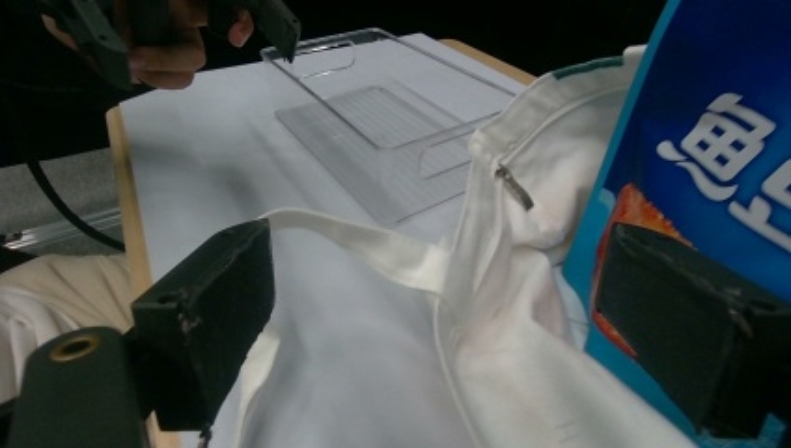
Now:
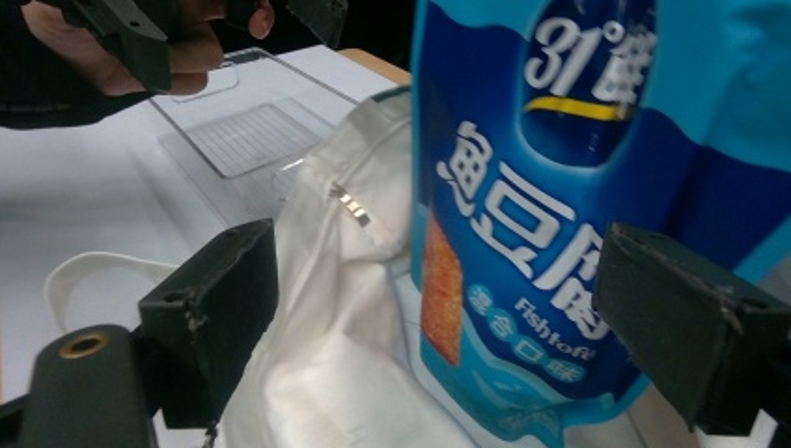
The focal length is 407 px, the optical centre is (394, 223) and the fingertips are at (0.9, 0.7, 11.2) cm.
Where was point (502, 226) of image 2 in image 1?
[786, 211]
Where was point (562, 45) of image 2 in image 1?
out of view
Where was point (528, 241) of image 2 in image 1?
out of view
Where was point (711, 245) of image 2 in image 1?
out of view
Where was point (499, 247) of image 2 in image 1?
[774, 235]
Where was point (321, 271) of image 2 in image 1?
[501, 252]
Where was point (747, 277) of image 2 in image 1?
out of view
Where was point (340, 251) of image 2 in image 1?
[511, 233]
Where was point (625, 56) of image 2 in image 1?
out of view
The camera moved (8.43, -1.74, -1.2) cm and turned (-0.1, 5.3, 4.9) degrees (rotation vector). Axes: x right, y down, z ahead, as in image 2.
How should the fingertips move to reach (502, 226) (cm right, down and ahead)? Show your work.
Same point in image 1: (786, 211)
Lens distortion: small
Corrected for the turn = (786, 211) rotated by (0.1, -5.3, -4.9) degrees = (717, 182)
Shift in x = 717 - 502 = 215 px
Pixels from centre = 717 - 394 = 323 px
Depth = (focal length × move right - pixels from centre × move ahead) / shift = (407 × 8.43 - 323 × (-1.2)) / 215 = (3431.01 - (-387.6)) / 215 = 3818.61 / 215 = 17.8 cm
Right of the camera = (x - centre x) × depth / focal length = (502 - 394) × 17.8 / 407 = 4.7 cm
Down from the camera = (y - centre y) × depth / focal length = (226 - 223) × 17.8 / 407 = 0.1 cm
From the fingertips = (right, down, depth) - fingertips = (4.7, 0.1, 17.8) - (0.9, 0.7, 11.2) = (3.8, -0.6, 6.6) cm
Would closing now pinch that exact spot? no
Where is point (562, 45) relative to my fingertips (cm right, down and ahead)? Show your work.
Same point in image 1: out of view, so can't triangulate
Depth by eye ≈ 14.5 cm
Right of the camera = (x - centre x) × depth / focal length = (562 - 394) × 14.5 / 407 = 6.0 cm
Down from the camera = (y - centre y) × depth / focal length = (45 - 223) × 14.5 / 407 = -6.3 cm
From the fingertips = (right, down, depth) - fingertips = (6.0, -6.3, 14.5) - (0.9, 0.7, 11.2) = (5.1, -7.0, 3.3) cm
Would closing now pinch that exact spot? no
